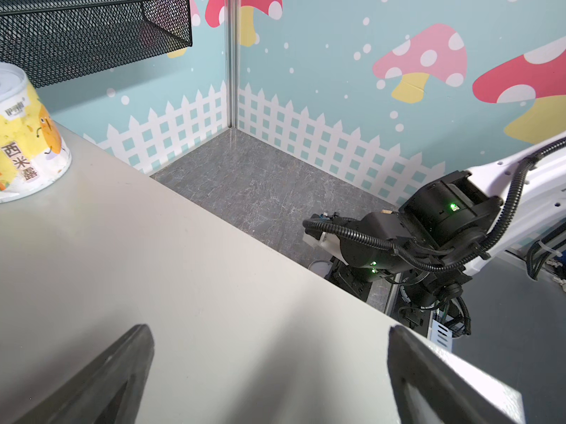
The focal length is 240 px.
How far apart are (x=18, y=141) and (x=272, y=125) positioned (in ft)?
2.637

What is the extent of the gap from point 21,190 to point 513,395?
1.050ft

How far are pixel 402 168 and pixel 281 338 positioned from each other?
72.8 cm

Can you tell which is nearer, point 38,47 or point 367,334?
point 367,334

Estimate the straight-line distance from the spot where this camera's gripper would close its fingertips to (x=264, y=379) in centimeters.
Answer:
3.4

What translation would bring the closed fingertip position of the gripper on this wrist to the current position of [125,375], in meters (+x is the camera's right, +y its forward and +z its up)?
(-0.046, -0.018, -0.003)

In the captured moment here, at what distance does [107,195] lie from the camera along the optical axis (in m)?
0.172

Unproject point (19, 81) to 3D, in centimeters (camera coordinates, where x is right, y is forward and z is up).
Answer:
(-17.5, 14.3, 8.1)

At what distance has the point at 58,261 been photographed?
0.444 feet

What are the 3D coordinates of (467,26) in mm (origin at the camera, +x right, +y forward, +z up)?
(378, 503, 359)

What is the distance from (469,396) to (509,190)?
0.271m

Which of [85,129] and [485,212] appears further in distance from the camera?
[85,129]

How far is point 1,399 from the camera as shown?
95mm

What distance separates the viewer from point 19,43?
263 mm

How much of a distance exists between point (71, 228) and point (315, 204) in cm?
60.9

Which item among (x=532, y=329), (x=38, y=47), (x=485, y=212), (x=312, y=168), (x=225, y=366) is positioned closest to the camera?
(x=225, y=366)

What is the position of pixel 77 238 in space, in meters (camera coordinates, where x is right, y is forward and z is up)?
(-0.134, 0.146, -0.016)

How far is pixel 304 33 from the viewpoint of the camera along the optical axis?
658 millimetres

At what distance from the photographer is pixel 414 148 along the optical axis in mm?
686

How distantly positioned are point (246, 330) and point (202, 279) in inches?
1.52

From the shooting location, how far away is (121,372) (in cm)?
7.5

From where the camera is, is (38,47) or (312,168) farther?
(312,168)

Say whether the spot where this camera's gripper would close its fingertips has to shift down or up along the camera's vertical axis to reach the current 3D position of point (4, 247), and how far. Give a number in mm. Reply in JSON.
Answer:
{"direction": "up", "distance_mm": 28}

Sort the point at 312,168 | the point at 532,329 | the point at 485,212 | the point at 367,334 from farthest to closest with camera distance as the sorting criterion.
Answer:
the point at 312,168 → the point at 532,329 → the point at 485,212 → the point at 367,334

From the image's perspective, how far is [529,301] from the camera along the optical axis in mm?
601

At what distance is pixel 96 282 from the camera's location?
0.430 ft

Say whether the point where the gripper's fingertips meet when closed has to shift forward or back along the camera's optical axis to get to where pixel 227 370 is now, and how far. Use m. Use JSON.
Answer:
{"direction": "forward", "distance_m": 0.020}
